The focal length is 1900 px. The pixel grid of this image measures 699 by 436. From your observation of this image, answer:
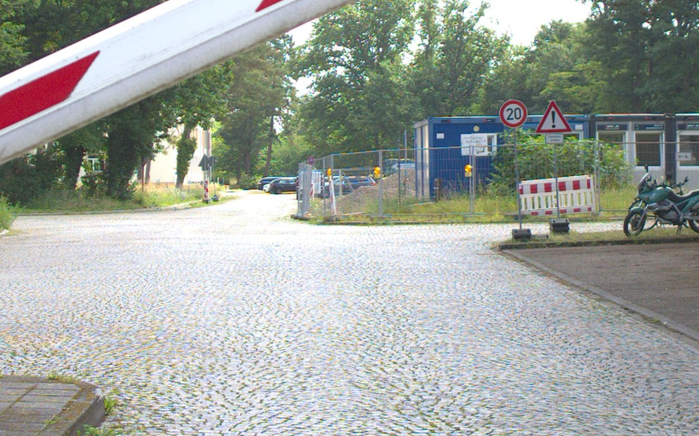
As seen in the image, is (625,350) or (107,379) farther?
(625,350)

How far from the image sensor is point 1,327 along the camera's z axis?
60.0ft

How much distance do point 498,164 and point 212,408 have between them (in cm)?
4588

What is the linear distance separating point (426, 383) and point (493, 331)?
481cm

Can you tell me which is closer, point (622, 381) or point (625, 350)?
point (622, 381)

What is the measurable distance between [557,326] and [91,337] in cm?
531

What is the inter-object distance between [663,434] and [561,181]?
38.8m

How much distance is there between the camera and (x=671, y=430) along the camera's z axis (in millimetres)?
12081

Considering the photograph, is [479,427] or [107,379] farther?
[107,379]

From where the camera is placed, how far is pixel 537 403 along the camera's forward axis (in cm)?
1332

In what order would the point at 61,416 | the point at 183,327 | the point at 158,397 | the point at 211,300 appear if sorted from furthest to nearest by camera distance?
the point at 211,300 > the point at 183,327 > the point at 158,397 > the point at 61,416

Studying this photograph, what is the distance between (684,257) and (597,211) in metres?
16.8

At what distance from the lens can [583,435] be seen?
11.7 m

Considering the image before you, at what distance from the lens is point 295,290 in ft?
81.1

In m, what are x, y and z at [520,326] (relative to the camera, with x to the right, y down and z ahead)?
(1.78, 1.12, 19.93)

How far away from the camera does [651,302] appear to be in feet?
76.8

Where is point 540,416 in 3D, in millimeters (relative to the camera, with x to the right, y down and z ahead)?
(1265, 1305, 12625)

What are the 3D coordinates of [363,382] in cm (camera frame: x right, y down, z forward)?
(10, 123, 1430)

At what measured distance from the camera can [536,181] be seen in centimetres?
5064

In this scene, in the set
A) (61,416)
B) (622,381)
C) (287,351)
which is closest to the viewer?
(61,416)

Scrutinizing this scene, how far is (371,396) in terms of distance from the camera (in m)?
13.5

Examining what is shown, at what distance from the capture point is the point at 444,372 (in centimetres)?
1521

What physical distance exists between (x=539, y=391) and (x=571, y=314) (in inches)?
313
